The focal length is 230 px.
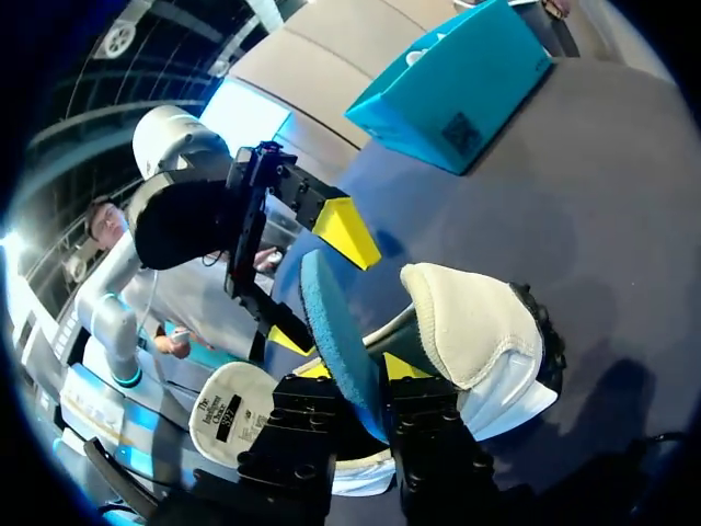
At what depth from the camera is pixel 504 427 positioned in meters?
0.093

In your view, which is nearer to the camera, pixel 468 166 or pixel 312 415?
pixel 312 415

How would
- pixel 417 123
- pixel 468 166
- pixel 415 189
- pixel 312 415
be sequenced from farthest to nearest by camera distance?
pixel 415 189 → pixel 468 166 → pixel 417 123 → pixel 312 415

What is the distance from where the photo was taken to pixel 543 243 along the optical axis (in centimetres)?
14.4

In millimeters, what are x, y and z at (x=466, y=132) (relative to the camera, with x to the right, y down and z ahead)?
(120, -165, 222)

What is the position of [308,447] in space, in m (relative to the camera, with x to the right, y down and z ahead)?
(-0.017, 0.054, 0.053)

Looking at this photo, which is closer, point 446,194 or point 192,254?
point 192,254

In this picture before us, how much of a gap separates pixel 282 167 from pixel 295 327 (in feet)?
0.377

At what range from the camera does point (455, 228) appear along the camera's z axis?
236mm

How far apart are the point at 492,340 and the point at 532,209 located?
161 mm

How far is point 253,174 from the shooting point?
0.389 ft

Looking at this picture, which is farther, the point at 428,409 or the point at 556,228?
the point at 556,228

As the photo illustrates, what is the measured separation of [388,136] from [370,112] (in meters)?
0.100

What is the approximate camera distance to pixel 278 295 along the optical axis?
743 millimetres

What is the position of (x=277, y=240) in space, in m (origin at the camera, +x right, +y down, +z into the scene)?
(-0.857, -0.281, 2.119)

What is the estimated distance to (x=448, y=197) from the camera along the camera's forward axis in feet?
0.869

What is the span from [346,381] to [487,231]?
190 millimetres

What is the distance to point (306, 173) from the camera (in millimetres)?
121

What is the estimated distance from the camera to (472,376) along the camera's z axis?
6.7cm

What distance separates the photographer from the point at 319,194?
108 mm

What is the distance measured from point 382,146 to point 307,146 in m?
1.297

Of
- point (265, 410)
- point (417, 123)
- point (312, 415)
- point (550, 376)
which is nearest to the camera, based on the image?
point (312, 415)

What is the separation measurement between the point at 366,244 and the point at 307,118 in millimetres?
1826
